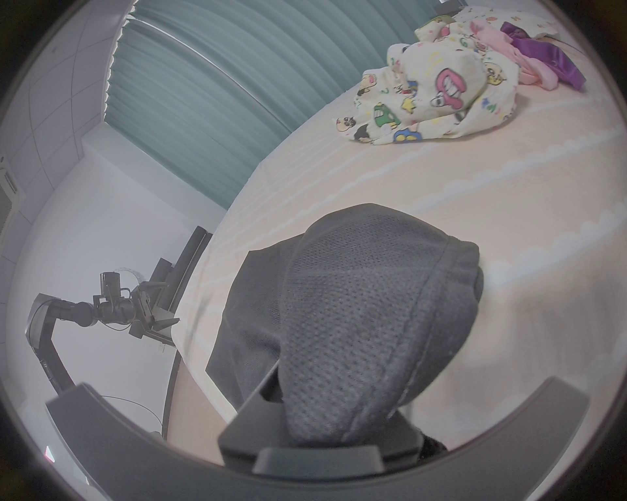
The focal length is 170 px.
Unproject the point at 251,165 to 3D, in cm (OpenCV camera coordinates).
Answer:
(-69.4, -96.2, 173.6)

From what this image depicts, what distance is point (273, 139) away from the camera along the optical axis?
145.6 centimetres

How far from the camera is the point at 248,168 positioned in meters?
1.770

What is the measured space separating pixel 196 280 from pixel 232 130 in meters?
1.571

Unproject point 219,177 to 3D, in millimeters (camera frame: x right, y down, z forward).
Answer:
(-1200, -943, 1903)

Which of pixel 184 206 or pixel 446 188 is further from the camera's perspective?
pixel 184 206

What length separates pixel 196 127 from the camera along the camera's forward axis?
133.8 centimetres

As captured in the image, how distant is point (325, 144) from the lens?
388 millimetres

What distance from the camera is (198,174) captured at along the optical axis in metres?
1.872

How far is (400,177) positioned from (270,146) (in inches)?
69.03

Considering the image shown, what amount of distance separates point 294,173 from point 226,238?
35.5 centimetres

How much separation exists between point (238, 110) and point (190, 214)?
1.519m

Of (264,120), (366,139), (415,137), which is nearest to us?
(415,137)

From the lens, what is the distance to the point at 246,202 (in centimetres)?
66.9

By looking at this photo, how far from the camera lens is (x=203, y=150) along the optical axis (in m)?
1.574

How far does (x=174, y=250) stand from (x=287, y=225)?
7.758 feet

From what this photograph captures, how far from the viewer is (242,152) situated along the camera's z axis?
5.231ft

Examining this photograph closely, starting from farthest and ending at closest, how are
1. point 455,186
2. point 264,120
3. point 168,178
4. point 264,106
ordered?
point 168,178, point 264,120, point 264,106, point 455,186

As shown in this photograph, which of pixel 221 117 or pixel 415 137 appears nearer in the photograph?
pixel 415 137

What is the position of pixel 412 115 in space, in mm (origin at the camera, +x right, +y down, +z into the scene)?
(109, -149, 139)

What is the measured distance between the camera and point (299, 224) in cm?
25.1

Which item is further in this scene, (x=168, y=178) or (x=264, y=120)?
(x=168, y=178)

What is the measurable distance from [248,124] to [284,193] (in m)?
1.548
